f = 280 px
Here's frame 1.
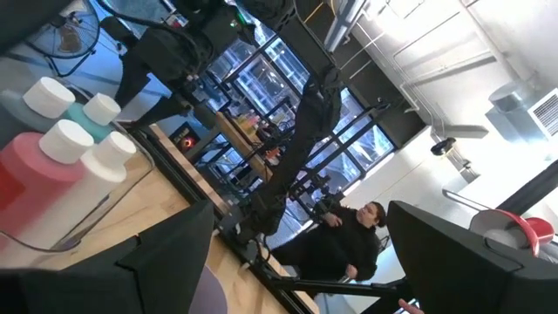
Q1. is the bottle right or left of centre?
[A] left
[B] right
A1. [A] left

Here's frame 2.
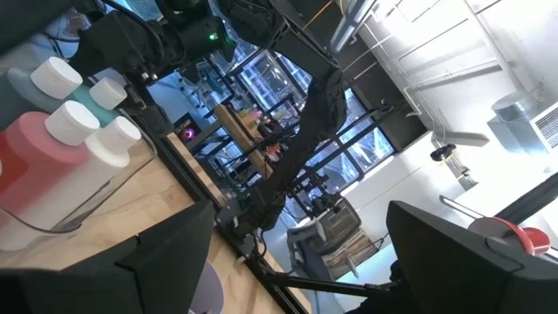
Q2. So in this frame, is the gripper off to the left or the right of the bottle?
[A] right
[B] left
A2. [A] right

